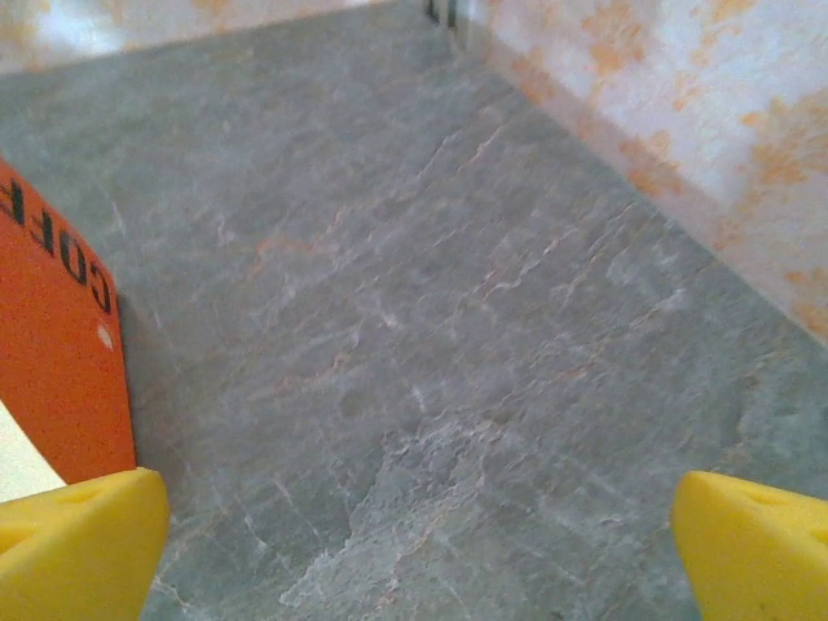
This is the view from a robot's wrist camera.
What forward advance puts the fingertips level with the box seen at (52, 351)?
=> Counting only the direction the gripper points, the box seen at (52, 351) is ahead of the jaw tips by 65 mm.
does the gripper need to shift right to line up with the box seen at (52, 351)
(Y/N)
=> N
